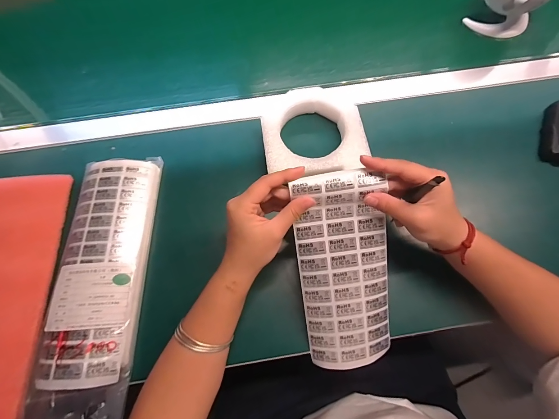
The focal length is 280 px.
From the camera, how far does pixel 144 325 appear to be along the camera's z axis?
0.361 metres

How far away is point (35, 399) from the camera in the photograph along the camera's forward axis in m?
0.331

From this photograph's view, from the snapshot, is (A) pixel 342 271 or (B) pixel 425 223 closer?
(B) pixel 425 223

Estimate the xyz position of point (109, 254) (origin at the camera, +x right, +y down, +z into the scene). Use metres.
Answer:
(-0.215, 0.056, 0.359)

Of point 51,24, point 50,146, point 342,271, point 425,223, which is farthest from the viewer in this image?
point 51,24

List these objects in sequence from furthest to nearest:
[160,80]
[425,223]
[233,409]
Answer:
[160,80]
[233,409]
[425,223]

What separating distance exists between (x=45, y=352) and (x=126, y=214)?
175 mm

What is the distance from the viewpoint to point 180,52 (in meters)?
1.012

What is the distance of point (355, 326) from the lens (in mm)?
326

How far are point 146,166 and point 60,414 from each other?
30.3 cm

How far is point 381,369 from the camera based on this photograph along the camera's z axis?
562mm

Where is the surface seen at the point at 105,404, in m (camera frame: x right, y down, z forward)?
(-0.192, 0.215, 0.322)

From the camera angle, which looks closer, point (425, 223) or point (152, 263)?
point (425, 223)

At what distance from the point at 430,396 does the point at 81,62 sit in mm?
1363

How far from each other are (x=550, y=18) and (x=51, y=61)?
1.882m

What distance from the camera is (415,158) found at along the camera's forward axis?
0.428 meters

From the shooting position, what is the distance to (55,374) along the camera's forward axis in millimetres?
317

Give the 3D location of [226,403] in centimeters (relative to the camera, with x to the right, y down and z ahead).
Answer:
(-9.4, 34.7, 51.8)

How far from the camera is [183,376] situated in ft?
0.974

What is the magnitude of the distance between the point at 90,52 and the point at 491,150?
1.184 m

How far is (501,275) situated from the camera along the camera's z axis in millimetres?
288

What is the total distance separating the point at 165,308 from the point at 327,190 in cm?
27.1

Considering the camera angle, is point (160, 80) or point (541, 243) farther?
point (160, 80)
